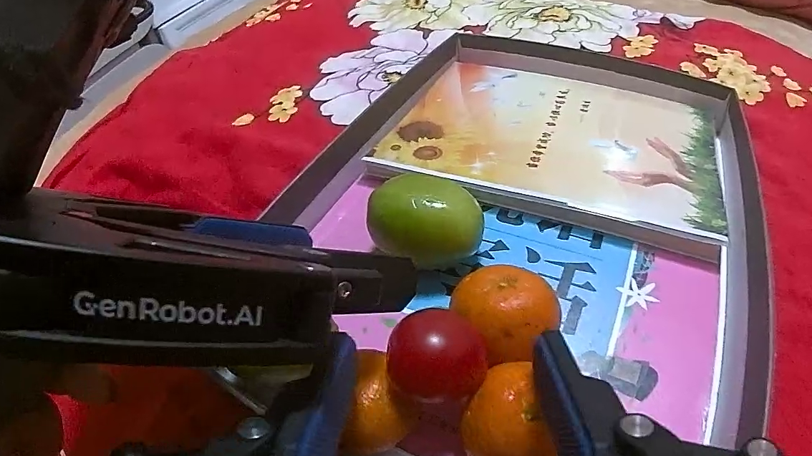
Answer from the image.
check: width of the red tomato at pixel [435, 355] < 2 centimeters? Yes or no? -> no
What's the distance from my viewpoint to the red tomato at pixel [435, 355]? -> 12.8 centimeters
Where along the depth axis is the green fruit at pixel [427, 220], counting from the camera? -> 18.7 centimeters
